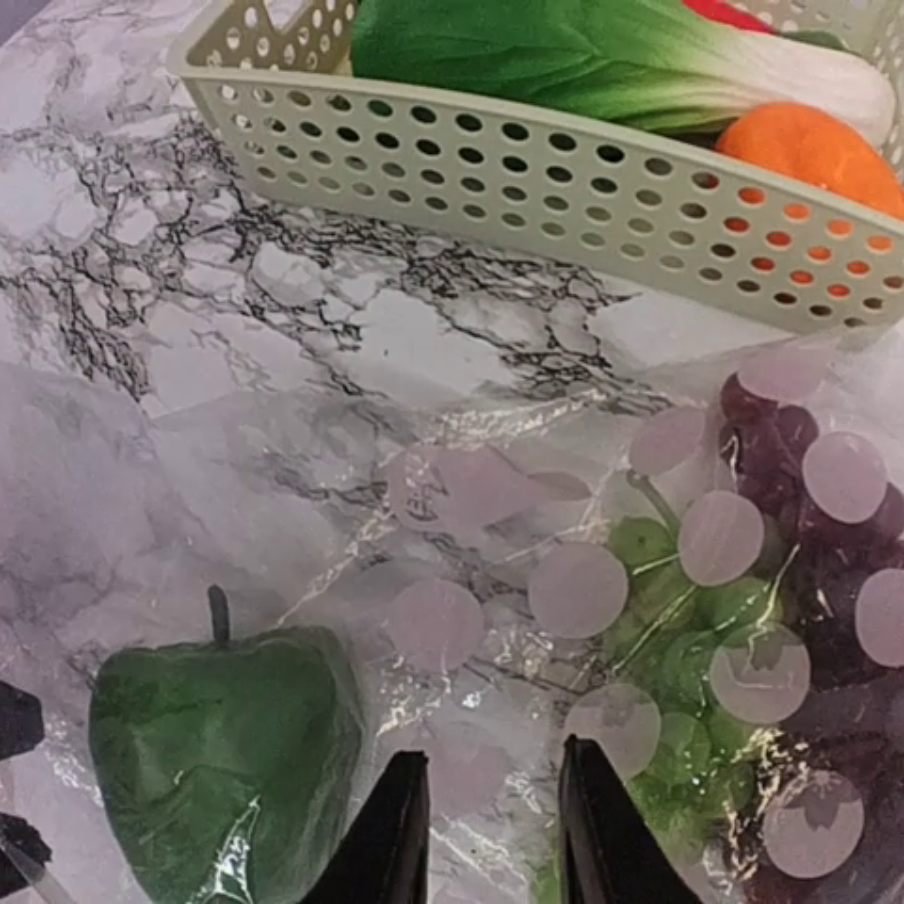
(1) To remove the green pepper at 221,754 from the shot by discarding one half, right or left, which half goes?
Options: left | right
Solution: left
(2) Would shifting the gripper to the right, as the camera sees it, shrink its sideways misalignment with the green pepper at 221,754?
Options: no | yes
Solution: no
